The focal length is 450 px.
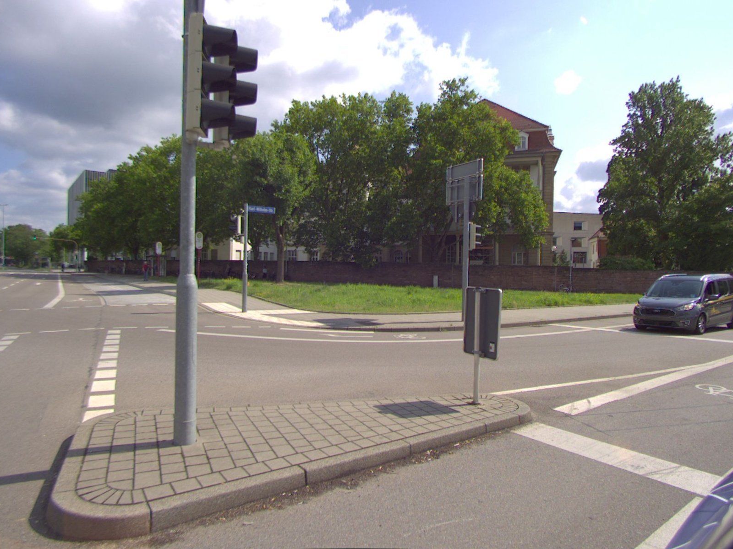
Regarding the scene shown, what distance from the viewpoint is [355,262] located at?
47456mm

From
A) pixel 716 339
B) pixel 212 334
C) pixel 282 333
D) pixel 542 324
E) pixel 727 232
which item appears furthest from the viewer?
pixel 727 232

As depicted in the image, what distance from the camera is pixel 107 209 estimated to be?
58.4m

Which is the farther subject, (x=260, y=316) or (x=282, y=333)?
(x=260, y=316)

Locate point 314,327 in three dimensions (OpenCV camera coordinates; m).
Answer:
(-1.46, 1.42, 12.70)

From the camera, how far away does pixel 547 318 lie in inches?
645

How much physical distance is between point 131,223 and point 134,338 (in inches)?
2285

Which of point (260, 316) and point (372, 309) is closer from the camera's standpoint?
point (260, 316)

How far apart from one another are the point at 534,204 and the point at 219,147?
4497 cm

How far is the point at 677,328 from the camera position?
1469cm

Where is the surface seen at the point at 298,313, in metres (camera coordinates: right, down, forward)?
(-2.27, 1.25, 15.04)

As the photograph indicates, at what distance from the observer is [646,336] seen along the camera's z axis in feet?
40.8

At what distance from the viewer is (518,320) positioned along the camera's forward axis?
15.4m

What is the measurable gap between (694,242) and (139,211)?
60389mm

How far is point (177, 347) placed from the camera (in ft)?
27.6

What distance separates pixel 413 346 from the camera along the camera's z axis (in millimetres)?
9915

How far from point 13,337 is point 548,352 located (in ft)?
35.6

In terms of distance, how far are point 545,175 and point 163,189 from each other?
45951 millimetres

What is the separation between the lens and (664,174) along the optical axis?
5025 centimetres

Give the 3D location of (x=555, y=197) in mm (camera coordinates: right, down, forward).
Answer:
(21886, -8582, 53216)

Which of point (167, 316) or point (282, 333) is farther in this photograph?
point (167, 316)

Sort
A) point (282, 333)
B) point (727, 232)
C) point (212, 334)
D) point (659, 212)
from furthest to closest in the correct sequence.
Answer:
point (659, 212) > point (727, 232) > point (282, 333) > point (212, 334)

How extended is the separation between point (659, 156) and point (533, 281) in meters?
23.4
